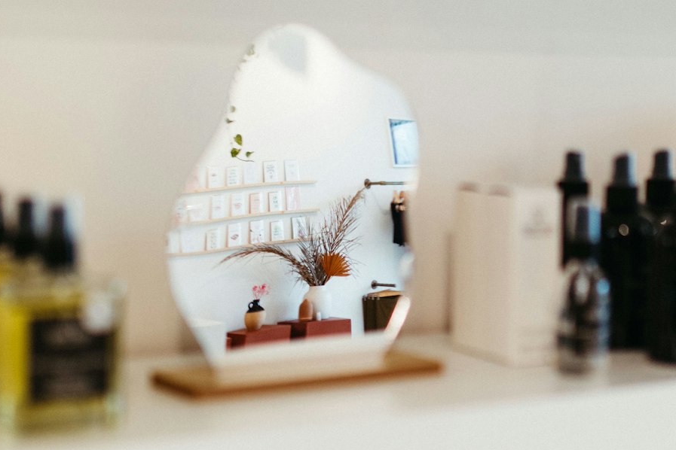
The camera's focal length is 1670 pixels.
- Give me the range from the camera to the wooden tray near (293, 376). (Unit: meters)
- 1.110 m.
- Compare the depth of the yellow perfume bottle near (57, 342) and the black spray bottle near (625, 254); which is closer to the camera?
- The yellow perfume bottle.
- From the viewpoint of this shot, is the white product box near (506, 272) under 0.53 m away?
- No.
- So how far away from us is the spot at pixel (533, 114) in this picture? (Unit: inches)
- 52.4 in.
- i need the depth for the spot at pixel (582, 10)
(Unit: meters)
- 1.344 m.
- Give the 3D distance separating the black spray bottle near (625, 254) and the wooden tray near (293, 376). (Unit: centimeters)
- 28.0 cm.
